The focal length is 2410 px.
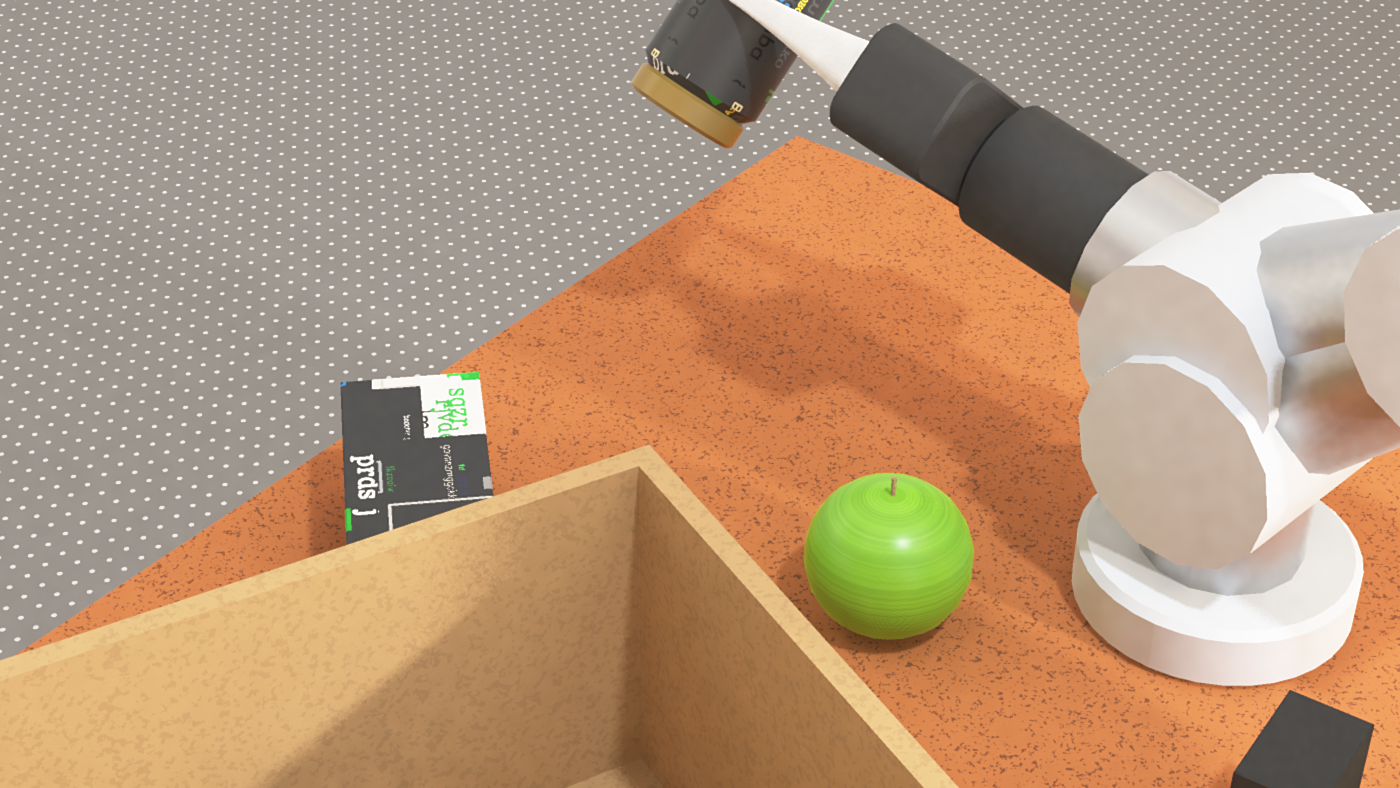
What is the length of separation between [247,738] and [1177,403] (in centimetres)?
42.8

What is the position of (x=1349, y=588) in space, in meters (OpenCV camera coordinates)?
(0.307, 0.092, 1.139)

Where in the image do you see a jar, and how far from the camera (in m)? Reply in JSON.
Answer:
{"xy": [717, 65], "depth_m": 1.218}

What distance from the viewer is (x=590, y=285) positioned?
1.41 m

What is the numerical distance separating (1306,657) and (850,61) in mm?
354

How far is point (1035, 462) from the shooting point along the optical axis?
4.175 ft

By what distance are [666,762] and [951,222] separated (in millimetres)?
513

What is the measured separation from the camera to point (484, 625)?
99.3 cm

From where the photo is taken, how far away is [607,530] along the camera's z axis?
3.282 ft

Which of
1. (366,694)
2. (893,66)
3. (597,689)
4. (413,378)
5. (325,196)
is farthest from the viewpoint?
(325,196)

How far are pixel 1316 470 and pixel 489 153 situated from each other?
193.1cm

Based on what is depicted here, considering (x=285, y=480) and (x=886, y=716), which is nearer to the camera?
(x=886, y=716)

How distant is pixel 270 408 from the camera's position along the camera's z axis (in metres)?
2.48

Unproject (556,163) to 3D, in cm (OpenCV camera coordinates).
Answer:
(-17.2, -27.6, 288.2)

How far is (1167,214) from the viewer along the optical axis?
109.6 centimetres

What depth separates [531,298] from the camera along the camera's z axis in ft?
8.68

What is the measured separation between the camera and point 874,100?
3.677 ft

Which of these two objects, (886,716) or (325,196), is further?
(325,196)
